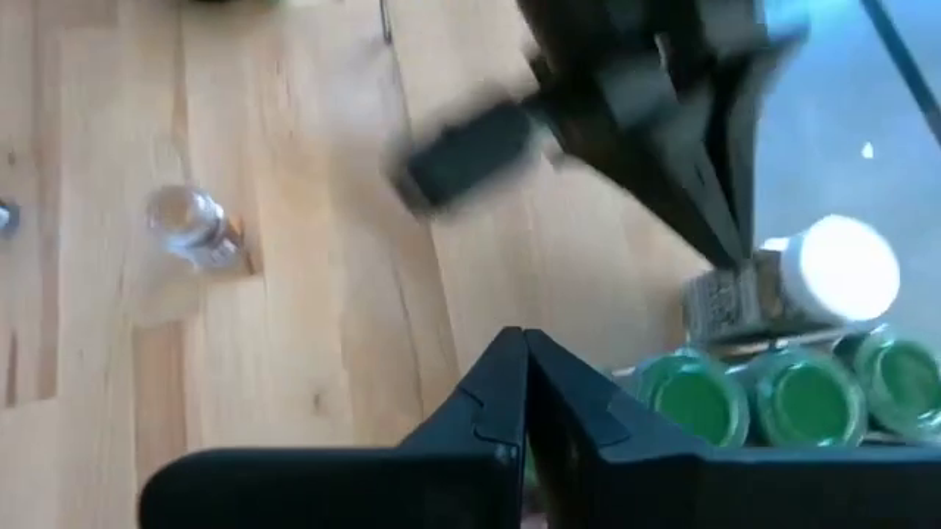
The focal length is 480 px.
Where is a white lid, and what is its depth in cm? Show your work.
Location: (841, 278)
Endpoints: (788, 296), (892, 248)
Size in pixels = sqrt((892 - 788)^2 + (296 - 248)^2) = 115 px
True size ≈ 5.1 cm
Distance = focal length * true size / size in pixels = 480 * 5.1 / 115 = 21.3 cm
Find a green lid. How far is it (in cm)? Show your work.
Location: (681, 382)
Endpoints: (649, 362), (748, 426)
Size in pixels = sqrt((748 - 649)^2 + (426 - 362)^2) = 118 px
True size ≈ 4.2 cm
Distance = focal length * true size / size in pixels = 480 * 4.2 / 118 = 17.1 cm
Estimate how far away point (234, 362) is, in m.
0.309
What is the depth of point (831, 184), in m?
1.352
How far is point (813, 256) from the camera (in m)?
0.202
